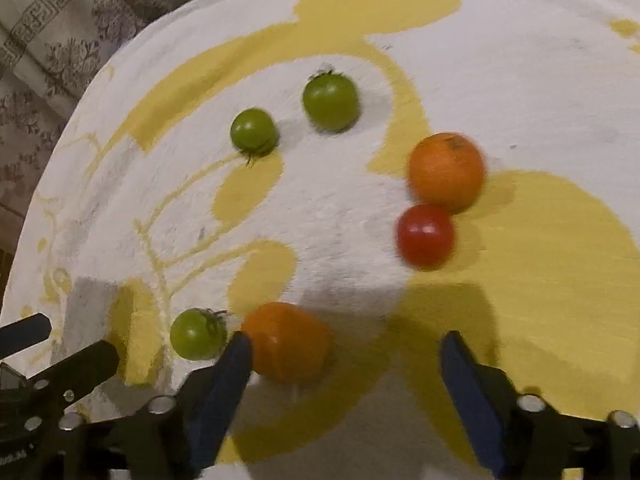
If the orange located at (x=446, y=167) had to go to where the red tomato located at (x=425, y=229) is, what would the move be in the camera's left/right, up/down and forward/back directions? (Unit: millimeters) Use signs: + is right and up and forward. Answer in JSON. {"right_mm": -10, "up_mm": -27, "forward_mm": 2}
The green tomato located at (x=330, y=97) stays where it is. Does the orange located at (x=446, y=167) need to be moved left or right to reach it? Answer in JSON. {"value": "left"}
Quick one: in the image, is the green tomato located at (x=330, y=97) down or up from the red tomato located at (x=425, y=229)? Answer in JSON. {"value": "up"}
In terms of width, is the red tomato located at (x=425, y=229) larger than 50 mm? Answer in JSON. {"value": false}
